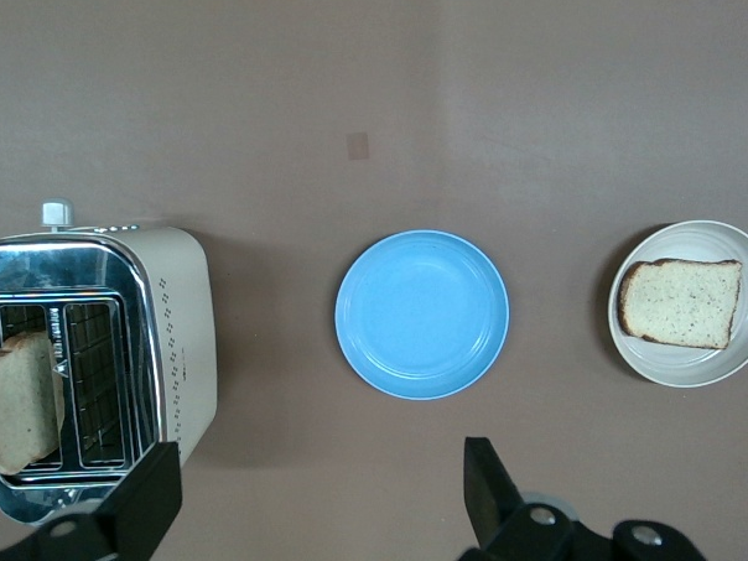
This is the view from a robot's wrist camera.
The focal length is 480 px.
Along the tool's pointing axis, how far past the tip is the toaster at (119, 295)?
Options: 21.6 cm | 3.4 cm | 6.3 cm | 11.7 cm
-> 21.6 cm
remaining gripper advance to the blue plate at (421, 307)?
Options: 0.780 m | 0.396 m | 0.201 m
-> 0.396 m
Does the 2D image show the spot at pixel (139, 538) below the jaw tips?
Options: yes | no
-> yes
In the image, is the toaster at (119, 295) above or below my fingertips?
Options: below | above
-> above
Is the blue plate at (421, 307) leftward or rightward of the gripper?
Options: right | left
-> right
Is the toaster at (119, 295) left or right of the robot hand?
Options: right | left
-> left
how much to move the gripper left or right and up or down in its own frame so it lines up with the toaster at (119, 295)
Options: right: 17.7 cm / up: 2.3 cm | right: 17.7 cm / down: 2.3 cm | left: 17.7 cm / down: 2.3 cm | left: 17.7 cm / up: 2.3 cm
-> left: 17.7 cm / up: 2.3 cm
